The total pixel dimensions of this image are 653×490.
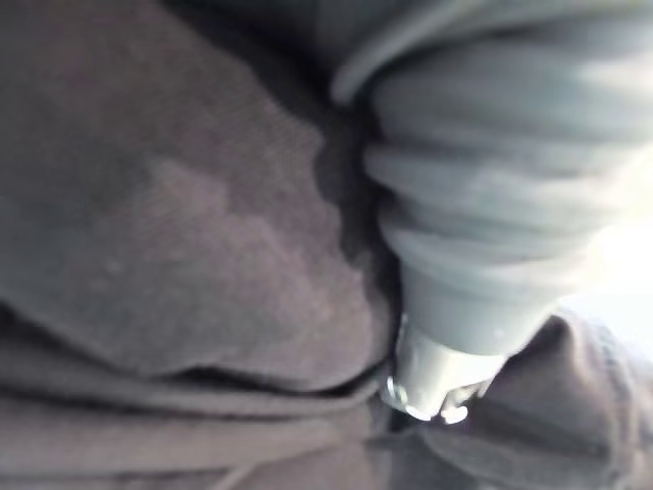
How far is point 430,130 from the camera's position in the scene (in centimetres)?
5.8

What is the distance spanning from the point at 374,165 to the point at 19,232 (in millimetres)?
62

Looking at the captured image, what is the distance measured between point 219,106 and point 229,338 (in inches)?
1.72

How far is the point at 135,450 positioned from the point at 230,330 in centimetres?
3.1

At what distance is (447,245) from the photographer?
2.59 inches

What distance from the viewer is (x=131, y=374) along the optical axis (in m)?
0.060

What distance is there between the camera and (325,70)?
2.40 inches

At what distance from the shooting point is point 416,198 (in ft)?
0.206

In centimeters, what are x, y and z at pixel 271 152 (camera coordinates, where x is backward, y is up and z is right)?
(-6.1, 2.0, -1.2)

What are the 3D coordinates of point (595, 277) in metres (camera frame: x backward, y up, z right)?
(-0.066, -0.005, 0.056)

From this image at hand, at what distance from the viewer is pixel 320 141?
0.065m

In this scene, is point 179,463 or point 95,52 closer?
point 95,52

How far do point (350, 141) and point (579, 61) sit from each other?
4.0 cm

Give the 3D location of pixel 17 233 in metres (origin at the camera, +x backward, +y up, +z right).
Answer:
(-0.048, 0.003, -0.050)

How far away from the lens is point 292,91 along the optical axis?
0.061 metres

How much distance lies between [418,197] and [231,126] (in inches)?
1.51

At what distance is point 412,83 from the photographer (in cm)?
5.6

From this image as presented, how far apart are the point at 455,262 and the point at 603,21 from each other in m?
0.043

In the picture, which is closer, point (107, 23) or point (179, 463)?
point (107, 23)

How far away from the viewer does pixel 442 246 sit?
0.066 m
